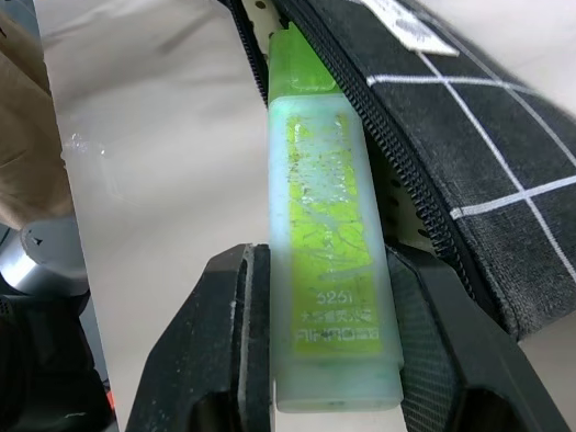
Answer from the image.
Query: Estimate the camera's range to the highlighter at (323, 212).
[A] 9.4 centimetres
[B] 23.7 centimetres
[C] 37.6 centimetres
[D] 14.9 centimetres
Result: A
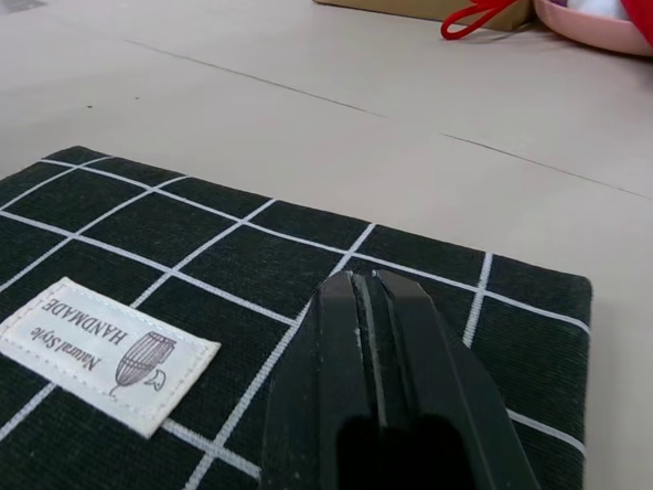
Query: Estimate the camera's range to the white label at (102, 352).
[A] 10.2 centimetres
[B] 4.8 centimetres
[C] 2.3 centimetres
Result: A
